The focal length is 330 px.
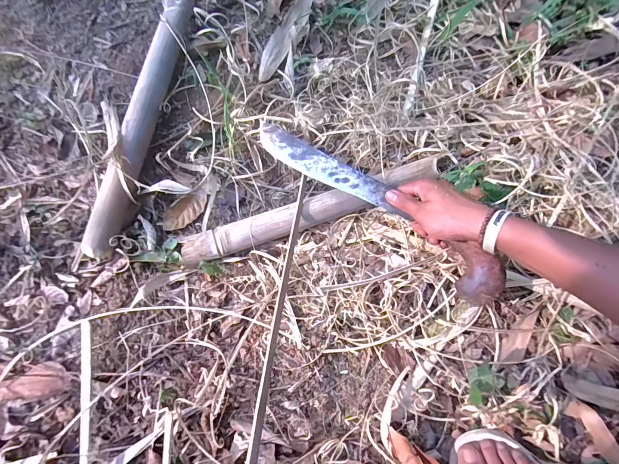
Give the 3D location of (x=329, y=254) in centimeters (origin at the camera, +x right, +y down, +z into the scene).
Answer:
(3.1, 3.4, 50.5)

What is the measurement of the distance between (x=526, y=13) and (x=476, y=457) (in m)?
0.730

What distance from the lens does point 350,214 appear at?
1.705ft

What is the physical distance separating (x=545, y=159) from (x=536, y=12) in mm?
298

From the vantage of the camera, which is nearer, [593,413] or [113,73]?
[593,413]

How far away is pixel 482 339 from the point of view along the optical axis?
471 mm

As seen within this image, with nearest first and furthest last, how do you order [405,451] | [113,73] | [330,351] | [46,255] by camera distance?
[405,451] < [330,351] < [46,255] < [113,73]

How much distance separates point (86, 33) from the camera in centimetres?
62.3

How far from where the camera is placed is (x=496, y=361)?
1.488ft

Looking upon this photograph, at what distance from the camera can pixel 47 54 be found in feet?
1.981

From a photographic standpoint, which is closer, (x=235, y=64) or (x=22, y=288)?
(x=22, y=288)

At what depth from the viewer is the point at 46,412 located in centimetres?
44.5

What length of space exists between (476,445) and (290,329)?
27.1 cm

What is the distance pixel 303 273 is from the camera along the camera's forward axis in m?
0.501

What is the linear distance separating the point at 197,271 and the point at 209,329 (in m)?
0.089

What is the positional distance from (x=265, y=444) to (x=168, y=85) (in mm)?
559

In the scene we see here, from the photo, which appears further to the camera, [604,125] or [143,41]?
[143,41]

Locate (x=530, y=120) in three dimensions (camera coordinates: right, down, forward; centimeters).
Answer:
(34.1, -17.2, 51.7)

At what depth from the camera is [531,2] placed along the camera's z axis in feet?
2.051

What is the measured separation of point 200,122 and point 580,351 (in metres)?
0.650

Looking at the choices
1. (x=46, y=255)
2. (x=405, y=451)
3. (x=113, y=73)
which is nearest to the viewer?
(x=405, y=451)

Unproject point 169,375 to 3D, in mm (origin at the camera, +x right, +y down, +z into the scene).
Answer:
(-189, 194, 453)

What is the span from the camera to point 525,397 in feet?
1.423
